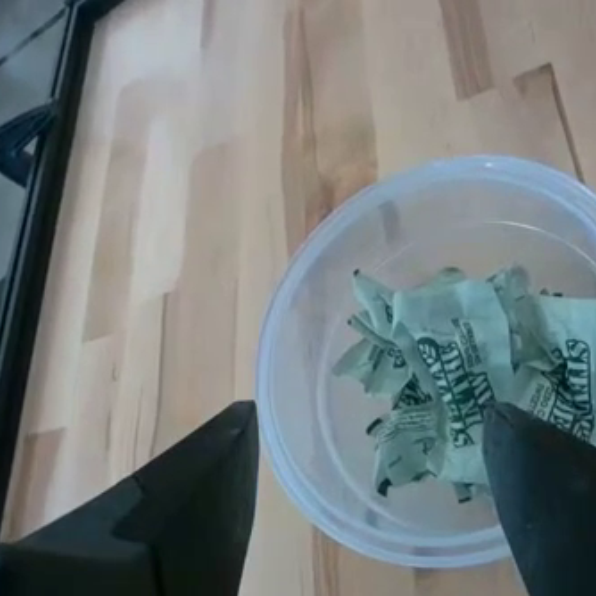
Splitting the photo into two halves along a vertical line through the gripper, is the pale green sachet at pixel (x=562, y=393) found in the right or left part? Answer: right
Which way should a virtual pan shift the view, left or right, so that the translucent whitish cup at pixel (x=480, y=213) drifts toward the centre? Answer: right
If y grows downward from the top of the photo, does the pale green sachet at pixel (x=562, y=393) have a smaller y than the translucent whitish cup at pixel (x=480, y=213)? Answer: no
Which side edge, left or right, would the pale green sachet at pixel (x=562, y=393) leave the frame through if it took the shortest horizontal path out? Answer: right
